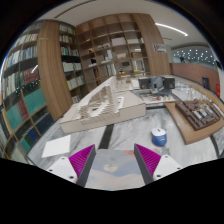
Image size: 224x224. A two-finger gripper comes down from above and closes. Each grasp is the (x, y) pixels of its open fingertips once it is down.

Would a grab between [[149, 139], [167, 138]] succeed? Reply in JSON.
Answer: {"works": true}

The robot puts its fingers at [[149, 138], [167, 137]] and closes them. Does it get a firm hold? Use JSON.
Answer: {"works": true}

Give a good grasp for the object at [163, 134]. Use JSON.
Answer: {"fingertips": [[149, 138], [167, 136]]}

